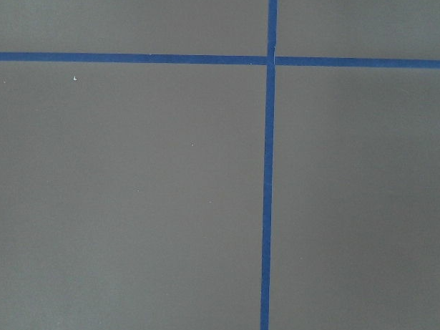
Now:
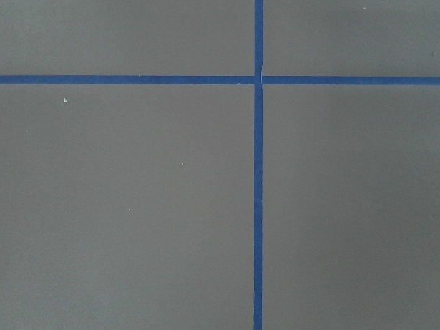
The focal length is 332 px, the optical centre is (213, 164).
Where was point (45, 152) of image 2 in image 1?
[54, 131]
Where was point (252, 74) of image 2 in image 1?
[265, 54]
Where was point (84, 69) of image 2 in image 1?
[94, 47]
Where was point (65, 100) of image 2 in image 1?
[75, 78]
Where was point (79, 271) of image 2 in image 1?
[87, 251]
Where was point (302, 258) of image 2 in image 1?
[311, 243]
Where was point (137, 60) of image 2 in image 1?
[148, 38]
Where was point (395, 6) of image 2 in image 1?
out of view
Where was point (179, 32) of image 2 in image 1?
[191, 10]
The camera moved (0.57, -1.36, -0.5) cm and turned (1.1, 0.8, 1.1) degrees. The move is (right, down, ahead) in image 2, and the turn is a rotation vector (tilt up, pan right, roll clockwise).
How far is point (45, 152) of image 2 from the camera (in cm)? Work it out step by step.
In image 1: (54, 131)
Lens distortion: small
Without the rotation = (54, 131) rotated by (-1.1, -0.8, -1.1) degrees = (48, 140)
Parallax in y = 140 - 152 = -12 px
Pixels from centre = 140 - 164 = -24 px
Depth = (focal length · move down - pixels from centre · move ahead) / parallax = (332 · (-1.36) - (-24) · (-0.5)) / (-12) = (-451.52 - 12) / (-12) = -463.52 / (-12) = 38.6 cm
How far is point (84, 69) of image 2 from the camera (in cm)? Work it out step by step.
In image 1: (94, 47)
Lens distortion: small
Without the rotation = (94, 47) rotated by (-1.1, -0.8, -1.1) degrees = (87, 56)
Parallax in y = 56 - 69 = -13 px
Pixels from centre = 56 - 164 = -108 px
Depth = (focal length · move down - pixels from centre · move ahead) / parallax = (332 · (-1.36) - (-108) · (-0.5)) / (-13) = (-451.52 - 54) / (-13) = -505.52 / (-13) = 38.9 cm
